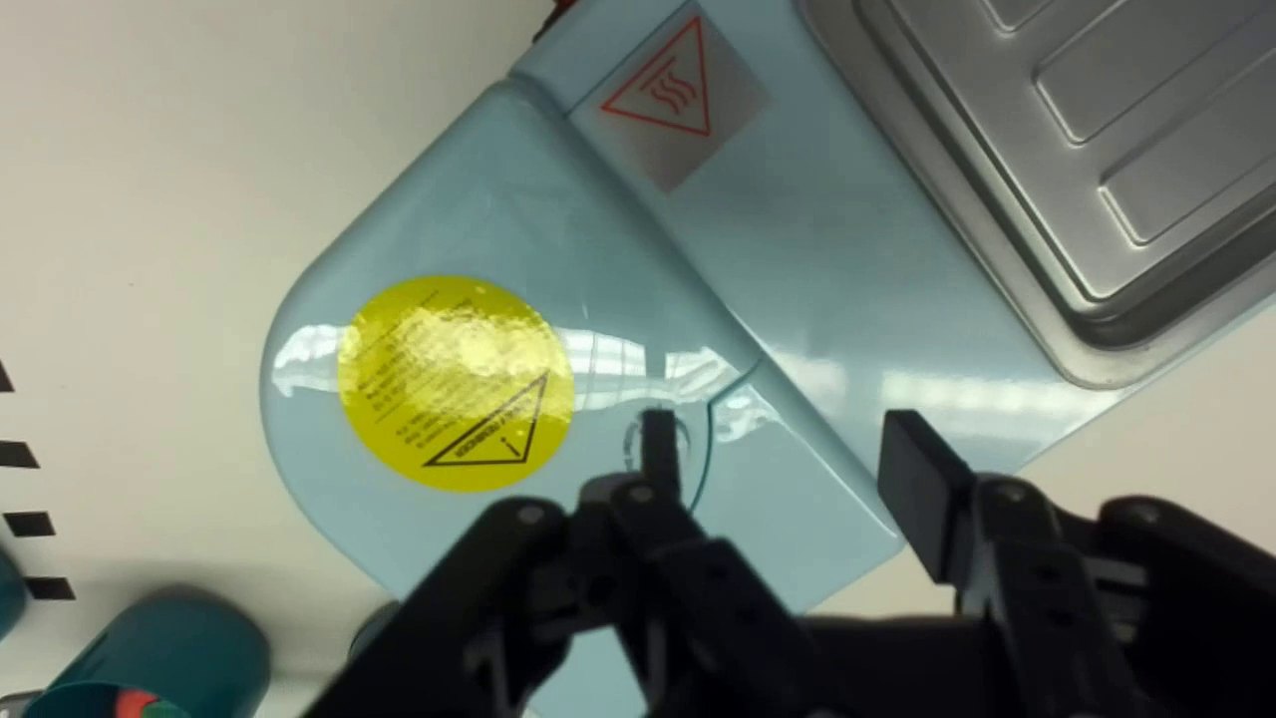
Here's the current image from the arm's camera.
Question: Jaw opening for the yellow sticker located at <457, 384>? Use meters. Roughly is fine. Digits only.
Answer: 0.07

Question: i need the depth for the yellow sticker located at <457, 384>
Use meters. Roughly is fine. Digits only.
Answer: 0.20

